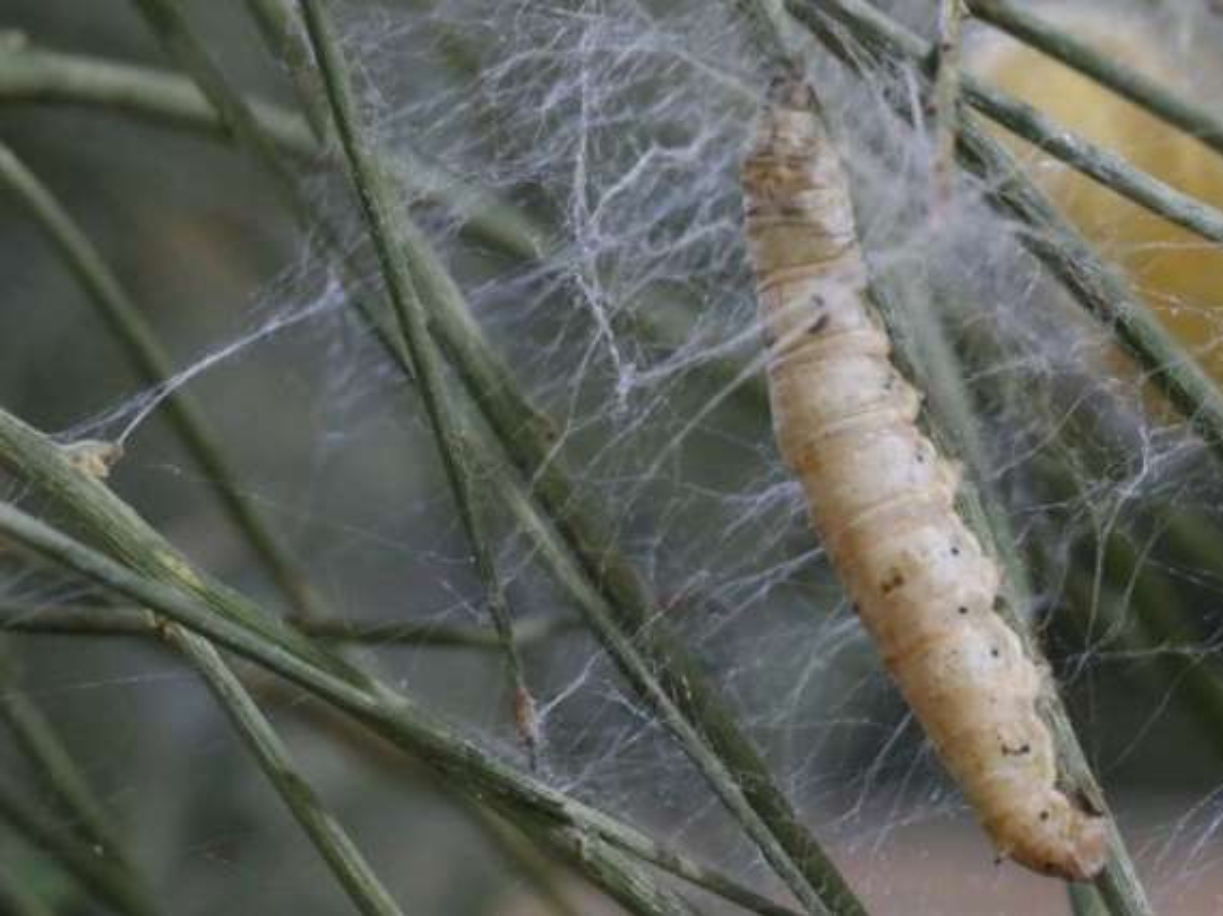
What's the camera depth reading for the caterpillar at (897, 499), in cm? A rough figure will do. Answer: 18 centimeters.
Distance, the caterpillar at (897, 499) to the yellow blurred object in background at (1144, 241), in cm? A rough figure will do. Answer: 7 centimeters.
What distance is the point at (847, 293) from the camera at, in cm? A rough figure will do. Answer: 18 centimeters.
